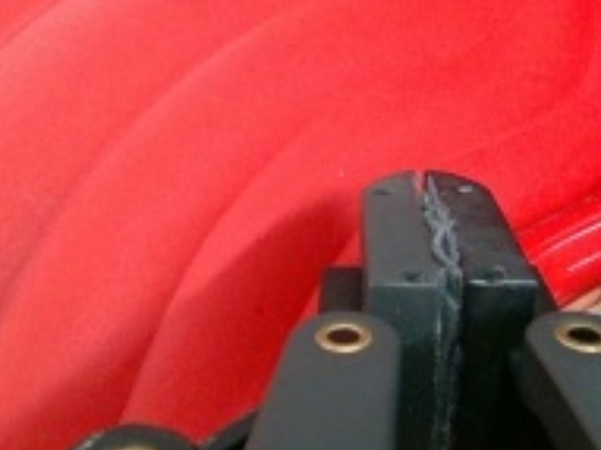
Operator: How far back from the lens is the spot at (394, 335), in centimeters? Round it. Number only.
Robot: 7
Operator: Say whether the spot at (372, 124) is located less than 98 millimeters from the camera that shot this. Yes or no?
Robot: no
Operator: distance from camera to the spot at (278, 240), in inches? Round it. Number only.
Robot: 5
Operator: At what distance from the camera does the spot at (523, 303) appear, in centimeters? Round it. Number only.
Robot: 8
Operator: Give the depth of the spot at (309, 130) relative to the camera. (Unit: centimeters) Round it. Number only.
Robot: 14
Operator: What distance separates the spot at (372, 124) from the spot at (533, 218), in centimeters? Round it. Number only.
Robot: 4
